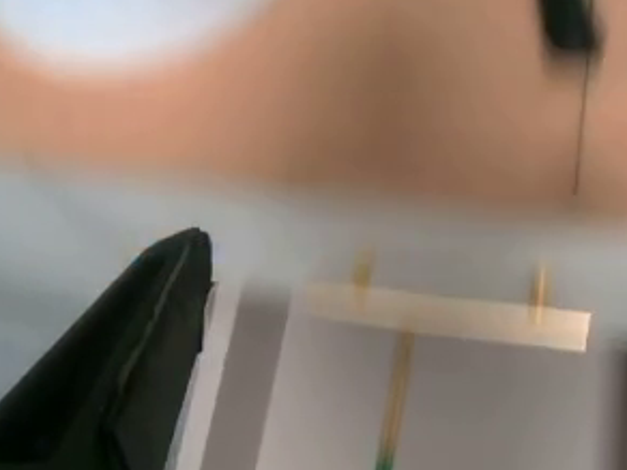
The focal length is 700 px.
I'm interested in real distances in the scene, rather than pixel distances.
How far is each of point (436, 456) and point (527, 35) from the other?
0.41m

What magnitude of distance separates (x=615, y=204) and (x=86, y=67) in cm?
20.3

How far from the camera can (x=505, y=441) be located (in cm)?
56.8

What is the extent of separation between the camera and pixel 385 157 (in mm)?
251

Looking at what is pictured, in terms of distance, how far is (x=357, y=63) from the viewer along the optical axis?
0.887 feet

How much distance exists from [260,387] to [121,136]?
0.36m

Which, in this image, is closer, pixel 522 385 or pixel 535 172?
pixel 535 172

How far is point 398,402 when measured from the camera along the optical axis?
0.60 metres

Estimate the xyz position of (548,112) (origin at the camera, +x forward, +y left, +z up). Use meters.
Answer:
(0.249, -0.086, 0.045)

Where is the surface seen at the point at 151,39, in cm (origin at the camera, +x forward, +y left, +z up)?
(27.8, 5.9, 7.2)

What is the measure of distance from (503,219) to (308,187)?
0.07 meters

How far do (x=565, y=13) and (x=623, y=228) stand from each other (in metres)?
0.09

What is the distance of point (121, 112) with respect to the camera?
0.28m

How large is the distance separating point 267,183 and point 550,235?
0.10 meters

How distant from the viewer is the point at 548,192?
0.24 meters

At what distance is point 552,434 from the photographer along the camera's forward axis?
1.838 ft

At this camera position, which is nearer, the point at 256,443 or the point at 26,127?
the point at 26,127

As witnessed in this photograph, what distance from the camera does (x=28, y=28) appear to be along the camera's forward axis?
0.28 metres

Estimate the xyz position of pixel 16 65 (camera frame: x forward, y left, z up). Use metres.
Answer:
(0.294, 0.112, 0.065)

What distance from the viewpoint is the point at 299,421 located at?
0.61 meters

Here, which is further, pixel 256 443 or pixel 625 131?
pixel 256 443
